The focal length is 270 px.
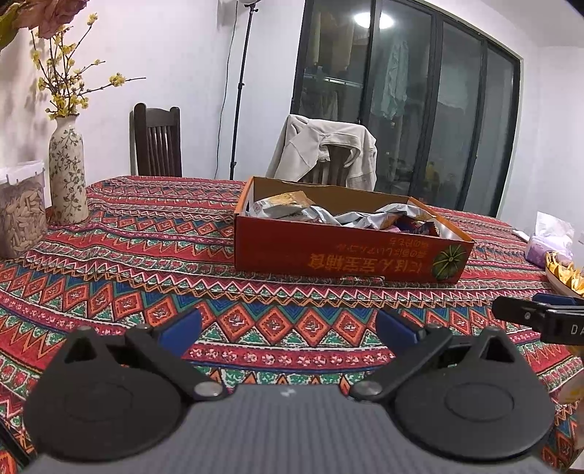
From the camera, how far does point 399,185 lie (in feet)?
7.69

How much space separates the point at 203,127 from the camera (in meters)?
1.49

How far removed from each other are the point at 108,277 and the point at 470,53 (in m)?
2.98

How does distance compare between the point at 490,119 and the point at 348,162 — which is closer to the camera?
the point at 348,162

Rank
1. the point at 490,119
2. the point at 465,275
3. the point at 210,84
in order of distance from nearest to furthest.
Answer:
the point at 465,275, the point at 210,84, the point at 490,119

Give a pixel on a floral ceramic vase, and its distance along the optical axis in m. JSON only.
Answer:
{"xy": [68, 171], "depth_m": 0.332}

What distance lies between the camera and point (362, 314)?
27.1cm

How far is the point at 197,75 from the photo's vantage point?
122.8 centimetres

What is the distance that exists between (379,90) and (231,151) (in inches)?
57.35

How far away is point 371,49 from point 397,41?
321 millimetres

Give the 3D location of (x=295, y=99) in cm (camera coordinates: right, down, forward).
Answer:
(4.5, -108.1, 186.1)

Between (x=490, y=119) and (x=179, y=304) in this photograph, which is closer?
(x=179, y=304)

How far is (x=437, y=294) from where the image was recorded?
32.0 cm

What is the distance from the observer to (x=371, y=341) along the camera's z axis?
23.6 cm

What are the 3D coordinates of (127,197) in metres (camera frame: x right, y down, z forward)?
(-0.356, -0.099, 0.521)

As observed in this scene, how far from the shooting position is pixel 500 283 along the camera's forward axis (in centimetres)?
36.3

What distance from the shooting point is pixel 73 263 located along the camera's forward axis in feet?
0.88

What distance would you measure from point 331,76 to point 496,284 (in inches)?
82.43
